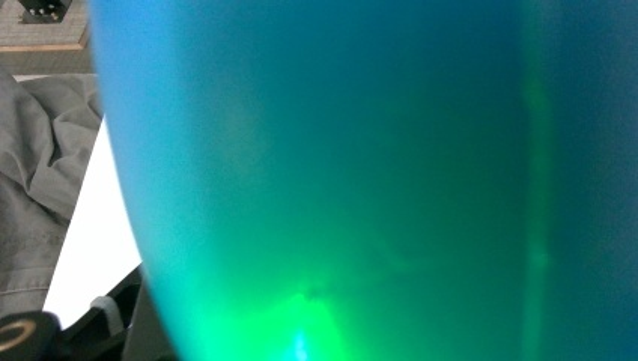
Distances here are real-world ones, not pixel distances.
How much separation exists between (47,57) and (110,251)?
148.2 cm

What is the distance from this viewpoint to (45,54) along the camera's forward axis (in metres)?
1.25

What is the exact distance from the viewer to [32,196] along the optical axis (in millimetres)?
254

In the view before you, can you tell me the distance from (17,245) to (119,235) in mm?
136

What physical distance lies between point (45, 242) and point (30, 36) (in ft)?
4.88

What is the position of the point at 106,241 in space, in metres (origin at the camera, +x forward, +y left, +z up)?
(0.191, 0.125, -0.036)

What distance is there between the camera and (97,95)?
286 mm

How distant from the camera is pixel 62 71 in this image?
1.20 metres

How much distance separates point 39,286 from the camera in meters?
0.24

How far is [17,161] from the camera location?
243mm

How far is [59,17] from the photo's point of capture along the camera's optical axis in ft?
4.26

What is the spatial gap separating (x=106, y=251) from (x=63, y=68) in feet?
4.56

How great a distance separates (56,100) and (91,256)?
0.19 meters

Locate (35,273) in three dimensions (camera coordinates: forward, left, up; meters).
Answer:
(0.247, 0.216, -0.071)

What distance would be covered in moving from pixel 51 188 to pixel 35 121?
61 millimetres

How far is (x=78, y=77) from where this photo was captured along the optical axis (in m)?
0.31

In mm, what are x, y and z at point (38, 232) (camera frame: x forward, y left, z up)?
(261, 225, -42)

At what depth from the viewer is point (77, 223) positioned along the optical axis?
0.20 m
